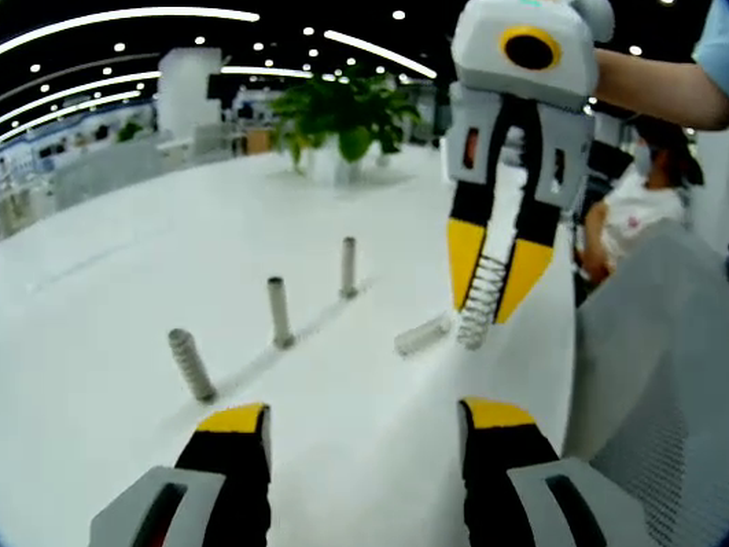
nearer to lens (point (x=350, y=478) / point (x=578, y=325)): point (x=350, y=478)
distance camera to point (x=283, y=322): 20.5 cm
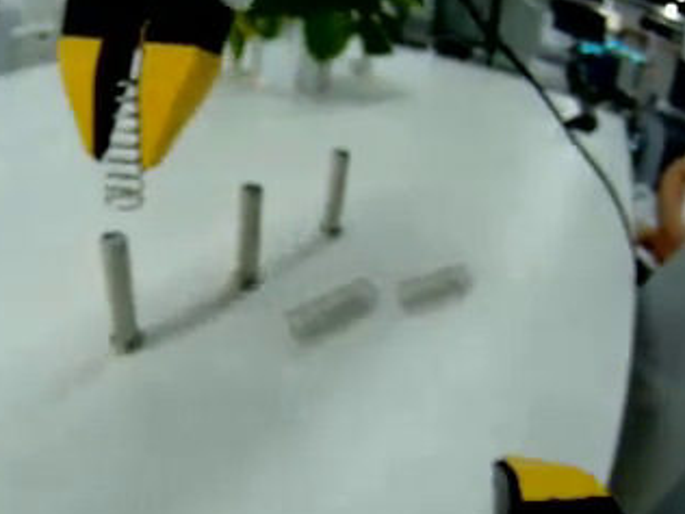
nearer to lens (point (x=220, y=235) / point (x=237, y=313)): point (x=237, y=313)
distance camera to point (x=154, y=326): 21.1 cm
